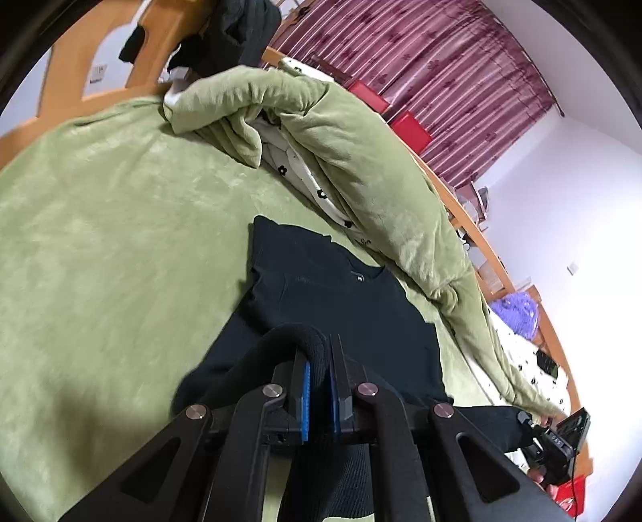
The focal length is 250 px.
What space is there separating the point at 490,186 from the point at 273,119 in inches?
102.62

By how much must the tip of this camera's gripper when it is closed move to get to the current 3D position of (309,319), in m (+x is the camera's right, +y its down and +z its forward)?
(-0.012, 0.024, 0.225)

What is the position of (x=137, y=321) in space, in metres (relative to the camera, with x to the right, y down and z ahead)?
(-0.192, 0.045, 0.208)

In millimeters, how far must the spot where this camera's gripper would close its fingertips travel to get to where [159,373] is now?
180

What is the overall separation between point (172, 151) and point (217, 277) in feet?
0.996

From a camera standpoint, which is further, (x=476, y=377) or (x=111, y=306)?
(x=476, y=377)

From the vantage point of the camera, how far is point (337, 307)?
16.40 inches

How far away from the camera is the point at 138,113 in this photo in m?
0.357

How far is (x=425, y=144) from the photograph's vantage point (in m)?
1.769

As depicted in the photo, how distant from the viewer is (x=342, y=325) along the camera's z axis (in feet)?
1.317

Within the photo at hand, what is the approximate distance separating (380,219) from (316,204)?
160 millimetres

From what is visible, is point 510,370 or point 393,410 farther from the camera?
point 510,370

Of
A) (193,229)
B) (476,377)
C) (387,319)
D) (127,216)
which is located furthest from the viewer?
(476,377)

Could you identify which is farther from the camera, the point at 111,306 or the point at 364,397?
the point at 111,306

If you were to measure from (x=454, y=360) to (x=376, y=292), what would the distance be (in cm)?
37.8

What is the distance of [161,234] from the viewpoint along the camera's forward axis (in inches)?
11.18

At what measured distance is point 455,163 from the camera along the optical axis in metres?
1.999

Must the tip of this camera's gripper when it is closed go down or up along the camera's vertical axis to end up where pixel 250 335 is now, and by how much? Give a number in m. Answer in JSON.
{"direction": "down", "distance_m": 0.034}

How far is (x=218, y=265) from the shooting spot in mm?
323

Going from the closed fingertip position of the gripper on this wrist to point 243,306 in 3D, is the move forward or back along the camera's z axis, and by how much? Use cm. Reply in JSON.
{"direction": "forward", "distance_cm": 17.4}

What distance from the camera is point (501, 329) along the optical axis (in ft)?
2.849

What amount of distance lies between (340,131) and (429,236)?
360 mm

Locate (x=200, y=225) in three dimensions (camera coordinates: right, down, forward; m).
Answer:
(-0.178, -0.081, 0.338)

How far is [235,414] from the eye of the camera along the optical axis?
2.52 inches

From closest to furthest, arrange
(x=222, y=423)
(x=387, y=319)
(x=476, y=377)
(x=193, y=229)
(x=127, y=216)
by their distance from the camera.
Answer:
(x=222, y=423) → (x=127, y=216) → (x=193, y=229) → (x=387, y=319) → (x=476, y=377)

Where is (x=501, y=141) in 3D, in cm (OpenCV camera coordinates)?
(187.5, -139.7, 168.6)

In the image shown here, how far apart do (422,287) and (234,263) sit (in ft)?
1.841
